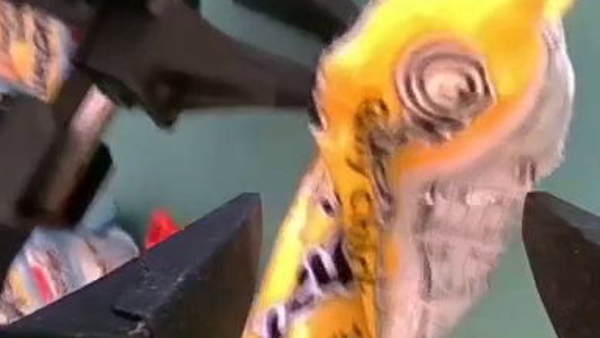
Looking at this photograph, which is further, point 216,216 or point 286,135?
point 286,135

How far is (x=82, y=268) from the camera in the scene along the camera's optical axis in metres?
0.235

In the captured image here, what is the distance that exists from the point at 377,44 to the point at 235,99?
7.6cm

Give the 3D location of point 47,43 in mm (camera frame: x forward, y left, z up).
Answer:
(308, 146, 74)

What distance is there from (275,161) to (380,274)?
11.6cm

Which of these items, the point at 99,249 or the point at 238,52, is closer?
the point at 238,52

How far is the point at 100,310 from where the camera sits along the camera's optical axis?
0.213ft

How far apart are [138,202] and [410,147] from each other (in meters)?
0.234

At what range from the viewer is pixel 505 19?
100mm

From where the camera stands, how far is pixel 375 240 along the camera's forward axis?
0.395ft

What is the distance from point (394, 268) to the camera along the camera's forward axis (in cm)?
12.0

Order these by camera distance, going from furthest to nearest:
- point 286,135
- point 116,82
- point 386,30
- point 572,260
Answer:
point 286,135, point 116,82, point 386,30, point 572,260

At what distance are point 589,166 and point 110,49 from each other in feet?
0.468

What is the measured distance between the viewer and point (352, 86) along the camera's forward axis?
11.7 centimetres

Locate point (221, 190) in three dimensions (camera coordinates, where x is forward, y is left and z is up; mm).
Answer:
(258, 38, -10)

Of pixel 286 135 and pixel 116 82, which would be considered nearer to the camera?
pixel 116 82

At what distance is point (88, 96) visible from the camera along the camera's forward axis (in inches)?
6.15

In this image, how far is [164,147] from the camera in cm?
29.1

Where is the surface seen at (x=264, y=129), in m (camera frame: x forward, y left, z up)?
(0.233, 0.015, 0.018)

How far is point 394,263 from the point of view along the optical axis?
0.393 feet

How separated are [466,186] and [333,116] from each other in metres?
0.035

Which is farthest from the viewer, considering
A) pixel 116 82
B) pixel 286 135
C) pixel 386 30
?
pixel 286 135

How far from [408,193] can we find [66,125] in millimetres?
99
